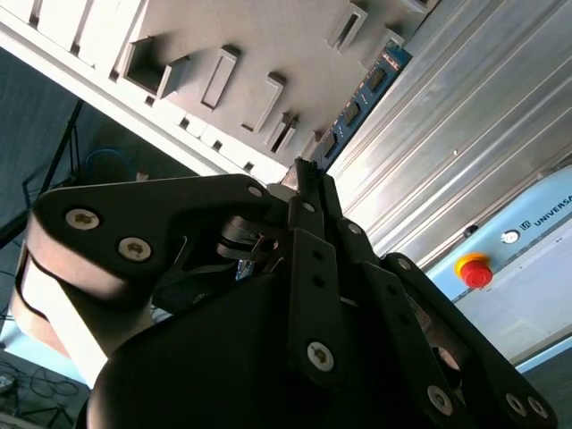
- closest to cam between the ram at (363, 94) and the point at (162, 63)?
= ram at (363, 94)
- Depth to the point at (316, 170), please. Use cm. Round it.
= 16
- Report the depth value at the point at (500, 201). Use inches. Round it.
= 15
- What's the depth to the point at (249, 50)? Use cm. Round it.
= 31
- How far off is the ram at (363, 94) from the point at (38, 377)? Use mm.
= 2726
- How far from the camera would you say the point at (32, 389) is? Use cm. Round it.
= 222
